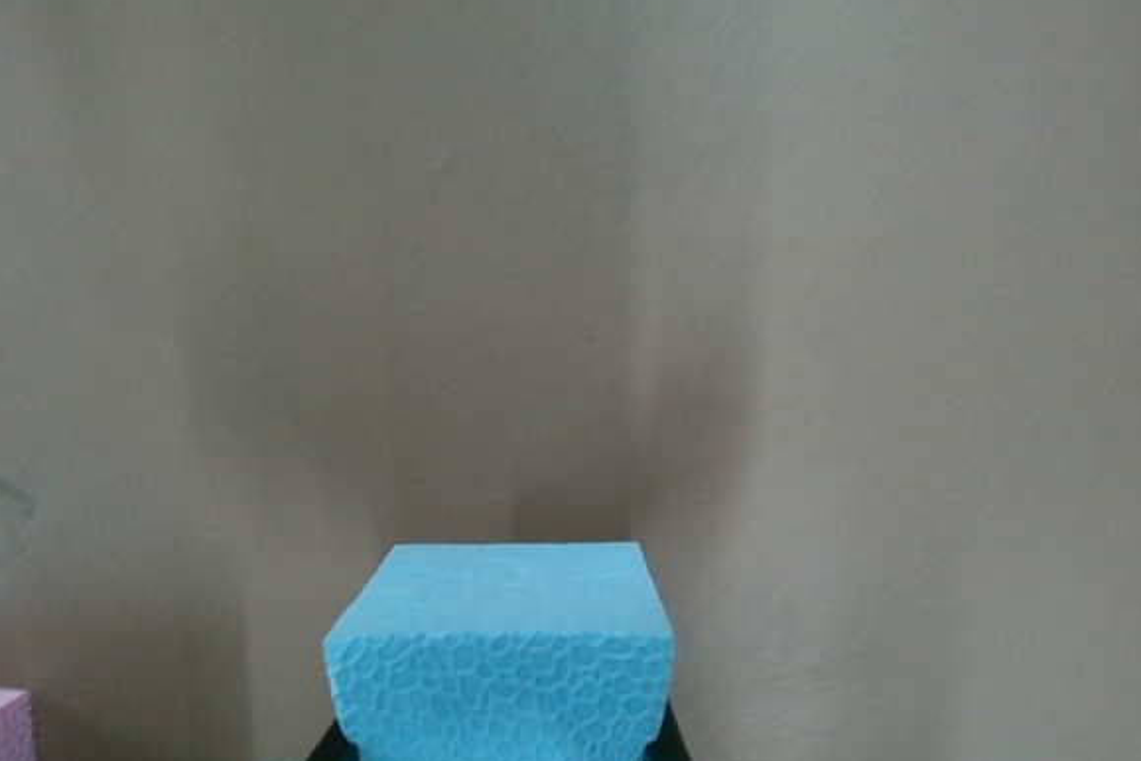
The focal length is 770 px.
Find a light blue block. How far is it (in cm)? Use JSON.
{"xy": [501, 673], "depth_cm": 13.1}
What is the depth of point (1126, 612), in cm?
19.1
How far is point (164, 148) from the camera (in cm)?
19.4
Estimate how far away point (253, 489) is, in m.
0.207
